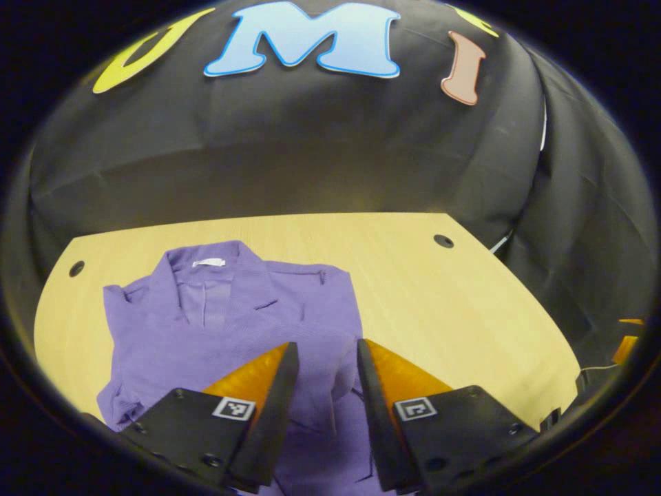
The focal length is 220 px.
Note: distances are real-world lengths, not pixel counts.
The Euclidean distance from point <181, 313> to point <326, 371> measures 8.5 in.
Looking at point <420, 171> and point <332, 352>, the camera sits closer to point <332, 352>.
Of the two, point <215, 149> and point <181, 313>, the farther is point <215, 149>.
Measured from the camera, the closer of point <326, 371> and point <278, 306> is point <326, 371>.
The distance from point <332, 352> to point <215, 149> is 17.5 in.
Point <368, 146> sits 16.4 in from the camera.
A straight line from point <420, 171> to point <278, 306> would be 18.2 in long.
